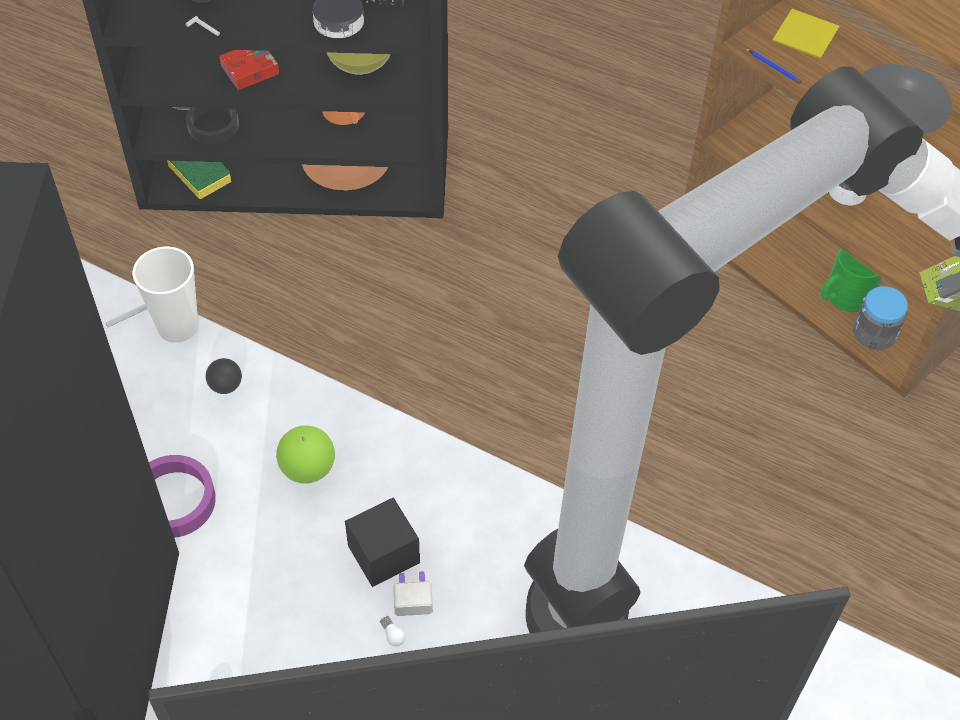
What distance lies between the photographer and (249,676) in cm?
110.3

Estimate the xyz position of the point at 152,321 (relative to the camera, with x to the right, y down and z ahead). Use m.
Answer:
(-0.406, -0.048, 1.814)

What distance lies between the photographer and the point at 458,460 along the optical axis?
5.599ft

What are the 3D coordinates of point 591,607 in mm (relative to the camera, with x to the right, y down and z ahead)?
(111, 247, 1462)

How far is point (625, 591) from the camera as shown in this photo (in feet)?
4.85

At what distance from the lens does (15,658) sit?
1.23 metres

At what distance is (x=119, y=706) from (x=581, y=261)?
2.216 feet

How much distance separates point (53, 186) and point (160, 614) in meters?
0.60

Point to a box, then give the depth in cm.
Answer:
(382, 542), 157.7 cm

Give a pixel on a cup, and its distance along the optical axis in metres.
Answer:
(173, 304), 1.722 metres

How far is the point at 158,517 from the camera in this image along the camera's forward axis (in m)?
1.53

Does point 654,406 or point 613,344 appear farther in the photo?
point 654,406

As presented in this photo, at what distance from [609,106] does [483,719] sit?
195.5 centimetres

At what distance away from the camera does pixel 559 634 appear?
112.6 cm

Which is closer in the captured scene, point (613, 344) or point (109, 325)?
point (613, 344)

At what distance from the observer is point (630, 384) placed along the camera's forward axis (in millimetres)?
1169

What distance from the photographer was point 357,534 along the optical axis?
1582 millimetres

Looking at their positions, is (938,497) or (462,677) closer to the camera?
(462,677)

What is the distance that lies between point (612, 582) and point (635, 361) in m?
0.40
